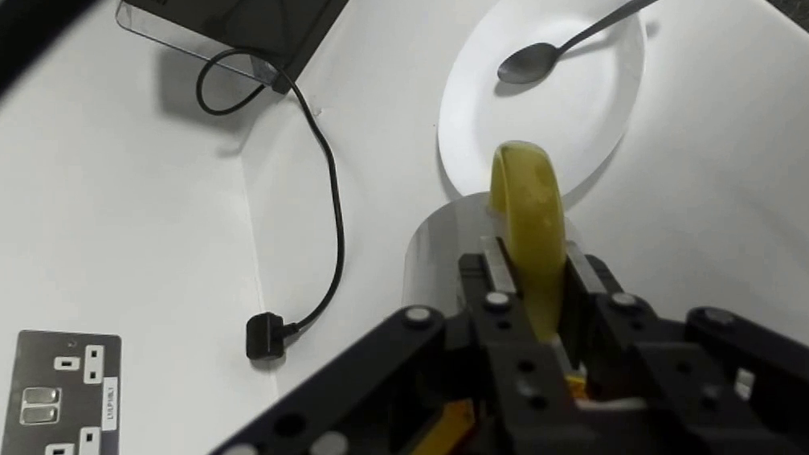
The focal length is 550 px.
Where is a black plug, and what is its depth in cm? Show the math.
Pixel: (265, 325)
Endpoints: (267, 313), (267, 360)
Size in the image = 360 − 313 = 47 px
Real size ≈ 5.0 cm
Depth = focal length × real size ÷ size in the image = 550 × 5.0 ÷ 47 = 58.5 cm
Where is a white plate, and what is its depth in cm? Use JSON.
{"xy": [565, 115], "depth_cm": 39.9}
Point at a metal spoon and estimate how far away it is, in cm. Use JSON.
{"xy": [529, 63], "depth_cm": 42.2}
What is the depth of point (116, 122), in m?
0.738
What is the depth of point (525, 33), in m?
0.443
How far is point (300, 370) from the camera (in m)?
0.589
